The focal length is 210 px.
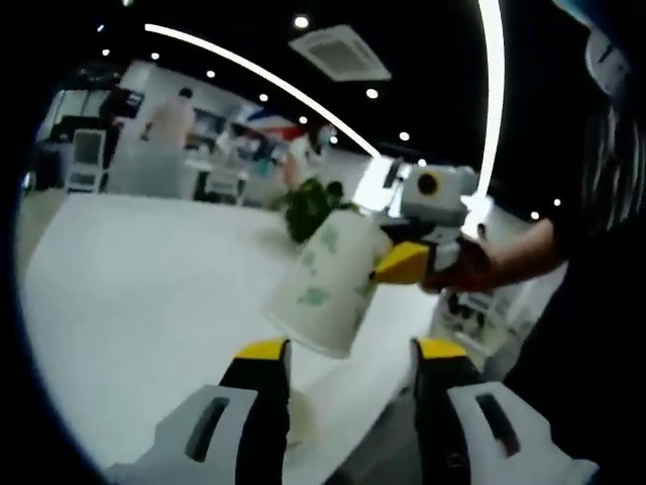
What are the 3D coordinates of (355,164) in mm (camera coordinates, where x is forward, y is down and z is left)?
(6489, -2691, -314)

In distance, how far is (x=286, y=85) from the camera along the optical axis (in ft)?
9.549

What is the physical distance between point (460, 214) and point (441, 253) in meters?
0.073

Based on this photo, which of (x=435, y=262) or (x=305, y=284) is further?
(x=435, y=262)

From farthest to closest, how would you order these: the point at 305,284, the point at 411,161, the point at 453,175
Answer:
1. the point at 411,161
2. the point at 453,175
3. the point at 305,284

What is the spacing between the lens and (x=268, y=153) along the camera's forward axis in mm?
5046

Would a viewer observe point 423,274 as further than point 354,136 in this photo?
No

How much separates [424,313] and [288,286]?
807 mm

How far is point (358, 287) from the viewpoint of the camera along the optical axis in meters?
0.123

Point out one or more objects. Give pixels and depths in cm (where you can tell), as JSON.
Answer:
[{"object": "white paper cup", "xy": [324, 284], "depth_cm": 11.6}, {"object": "white table", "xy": [132, 304]}, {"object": "green plant", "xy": [311, 208], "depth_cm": 75.3}]

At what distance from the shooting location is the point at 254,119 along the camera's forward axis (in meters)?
4.418

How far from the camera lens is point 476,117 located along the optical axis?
2.524 m

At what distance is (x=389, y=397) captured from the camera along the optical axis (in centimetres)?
33.9

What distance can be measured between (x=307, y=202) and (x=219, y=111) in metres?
4.936

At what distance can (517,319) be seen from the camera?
3319 mm

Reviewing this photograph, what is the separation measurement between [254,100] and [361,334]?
19.205ft

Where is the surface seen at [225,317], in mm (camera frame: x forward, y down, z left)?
(371, 140, 244)

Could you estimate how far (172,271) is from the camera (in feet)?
1.300
